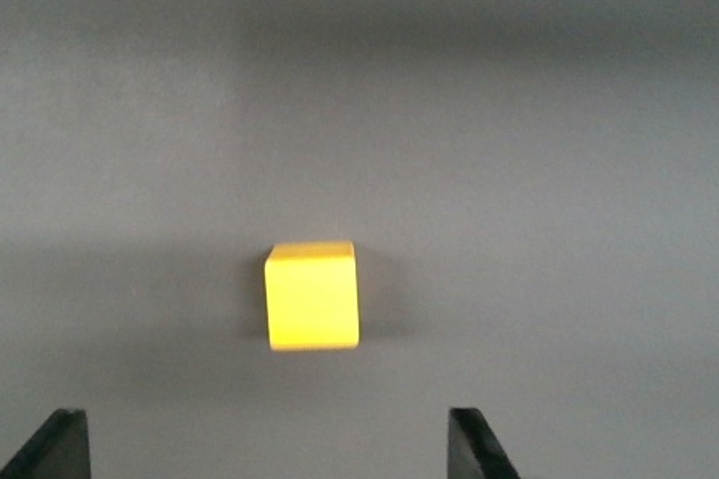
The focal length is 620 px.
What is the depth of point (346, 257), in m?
0.339
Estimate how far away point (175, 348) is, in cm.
39.4
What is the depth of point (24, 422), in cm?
40.6
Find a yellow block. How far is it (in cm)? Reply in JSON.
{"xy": [308, 275], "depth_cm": 33.4}
